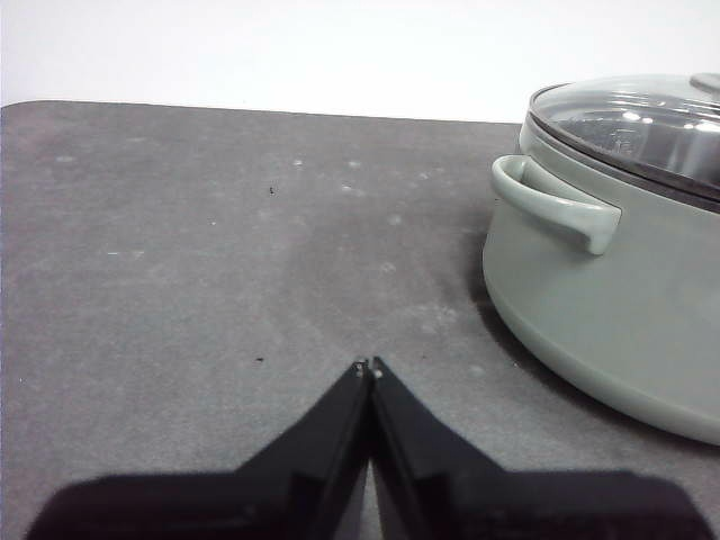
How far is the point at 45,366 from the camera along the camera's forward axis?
288 mm

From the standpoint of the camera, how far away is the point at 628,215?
0.770 feet

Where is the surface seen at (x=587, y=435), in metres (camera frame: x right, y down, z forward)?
(0.120, 0.090, 0.280)

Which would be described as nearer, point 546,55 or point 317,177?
point 317,177

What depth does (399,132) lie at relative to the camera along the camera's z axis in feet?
2.353

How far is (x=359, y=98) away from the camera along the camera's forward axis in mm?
771

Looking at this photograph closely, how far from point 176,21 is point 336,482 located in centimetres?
74.0

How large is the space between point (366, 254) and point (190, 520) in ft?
1.231

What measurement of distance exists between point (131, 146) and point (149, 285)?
0.291 metres

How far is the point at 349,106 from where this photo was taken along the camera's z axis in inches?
30.53

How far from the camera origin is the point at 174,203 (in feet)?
1.547

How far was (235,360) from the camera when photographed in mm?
305

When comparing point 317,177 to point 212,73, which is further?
point 212,73

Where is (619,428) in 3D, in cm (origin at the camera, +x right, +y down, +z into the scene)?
(14.0, 8.8, 28.6)

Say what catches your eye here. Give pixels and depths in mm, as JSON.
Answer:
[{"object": "steamer", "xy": [608, 304], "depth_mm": 254}]

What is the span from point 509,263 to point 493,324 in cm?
6.1

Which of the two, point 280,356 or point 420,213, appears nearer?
point 280,356

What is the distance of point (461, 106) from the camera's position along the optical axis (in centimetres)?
80.1
